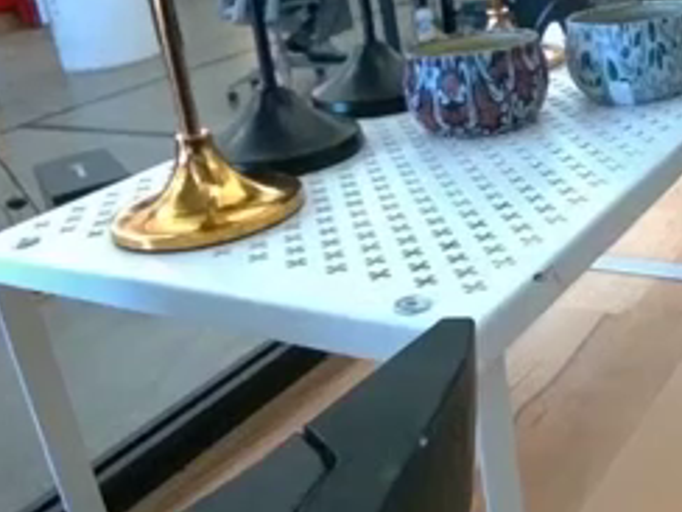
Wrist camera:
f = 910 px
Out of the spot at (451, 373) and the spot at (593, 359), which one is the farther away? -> spot at (593, 359)
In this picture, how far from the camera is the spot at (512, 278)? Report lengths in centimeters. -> 25.1
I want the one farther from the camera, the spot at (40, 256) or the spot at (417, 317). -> spot at (40, 256)
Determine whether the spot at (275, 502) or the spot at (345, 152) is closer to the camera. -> spot at (275, 502)
